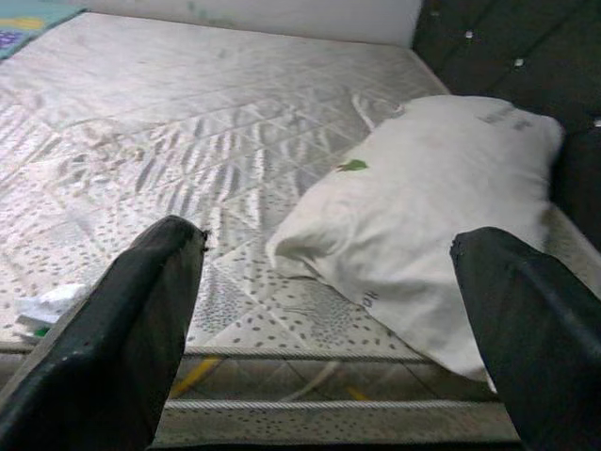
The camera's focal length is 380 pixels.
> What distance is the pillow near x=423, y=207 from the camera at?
around 18.3 inches
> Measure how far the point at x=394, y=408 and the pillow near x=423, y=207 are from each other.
around 10.1 inches
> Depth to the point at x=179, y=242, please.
around 3.3 inches
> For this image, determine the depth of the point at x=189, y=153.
around 29.2 inches
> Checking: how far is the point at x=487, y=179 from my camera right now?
around 19.9 inches
